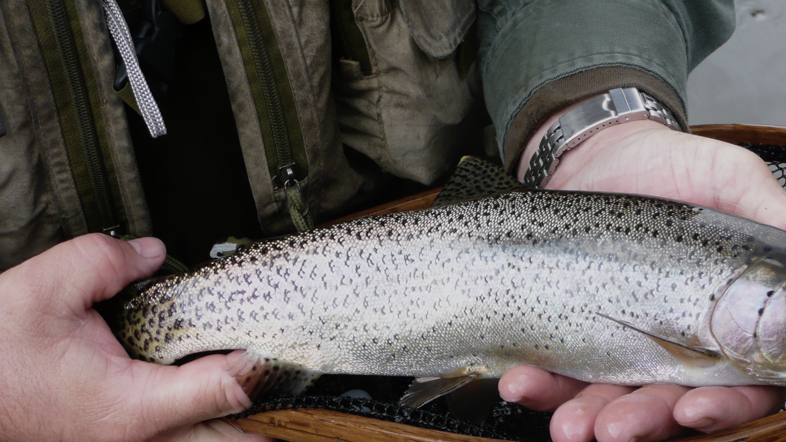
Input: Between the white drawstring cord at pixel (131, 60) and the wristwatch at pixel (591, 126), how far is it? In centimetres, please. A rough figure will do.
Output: 21 centimetres
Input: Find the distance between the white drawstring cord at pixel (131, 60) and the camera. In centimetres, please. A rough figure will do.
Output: 45 centimetres
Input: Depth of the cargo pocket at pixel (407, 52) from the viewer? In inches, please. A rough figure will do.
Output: 20 inches
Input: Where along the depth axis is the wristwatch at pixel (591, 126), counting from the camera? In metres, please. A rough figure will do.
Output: 0.49 metres
